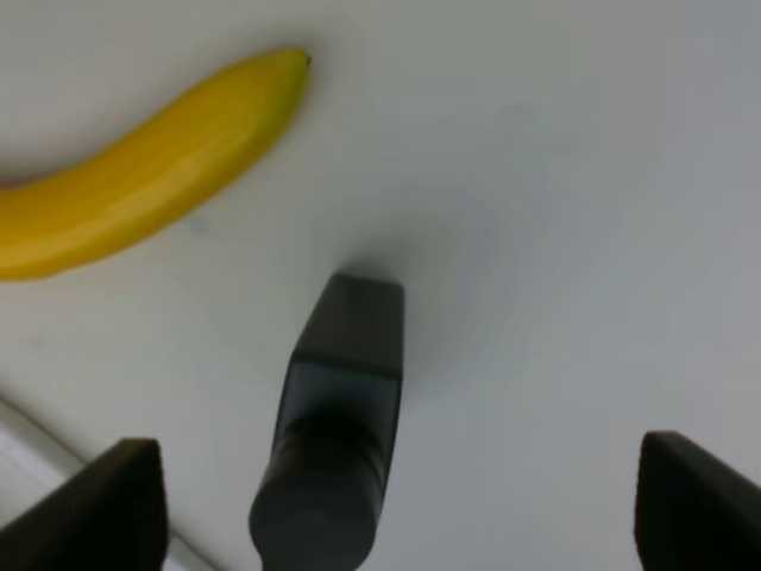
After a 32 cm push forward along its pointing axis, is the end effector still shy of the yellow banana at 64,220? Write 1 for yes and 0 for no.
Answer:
0
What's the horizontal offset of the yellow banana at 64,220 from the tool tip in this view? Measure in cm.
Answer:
Left: 12.2 cm.
